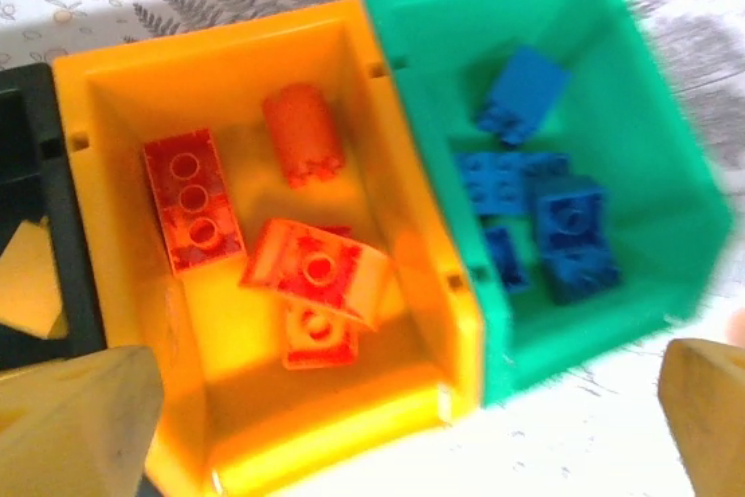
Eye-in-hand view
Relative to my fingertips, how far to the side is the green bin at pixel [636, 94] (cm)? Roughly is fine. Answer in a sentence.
For the fingers to line up with the green bin at pixel [636, 94], the hand should shift 11 cm right.
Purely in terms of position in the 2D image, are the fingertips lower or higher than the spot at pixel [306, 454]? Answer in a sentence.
In the 2D image, the fingertips appear higher than the spot at pixel [306, 454].
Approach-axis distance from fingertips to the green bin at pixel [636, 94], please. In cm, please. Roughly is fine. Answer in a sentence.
Only counting the approach direction, the green bin at pixel [636, 94] is forward of the fingertip plane by 16 cm.
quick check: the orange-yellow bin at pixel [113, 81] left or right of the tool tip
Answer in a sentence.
In this image, the orange-yellow bin at pixel [113, 81] sits on the gripper's left.
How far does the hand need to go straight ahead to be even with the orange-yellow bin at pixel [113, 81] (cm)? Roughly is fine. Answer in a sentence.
The forward offset of the orange-yellow bin at pixel [113, 81] from the gripper's fingertips along the tool axis is 13 cm.
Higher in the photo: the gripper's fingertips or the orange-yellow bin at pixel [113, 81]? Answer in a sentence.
In the photo, the orange-yellow bin at pixel [113, 81] appears higher than the gripper's fingertips.
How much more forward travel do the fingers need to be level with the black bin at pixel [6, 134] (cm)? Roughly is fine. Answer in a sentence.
To be level with the black bin at pixel [6, 134], the gripper must still advance 12 cm.
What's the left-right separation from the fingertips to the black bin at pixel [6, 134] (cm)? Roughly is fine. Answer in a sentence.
The arm's lateral step to align the jaws with the black bin at pixel [6, 134] is 16 cm left.
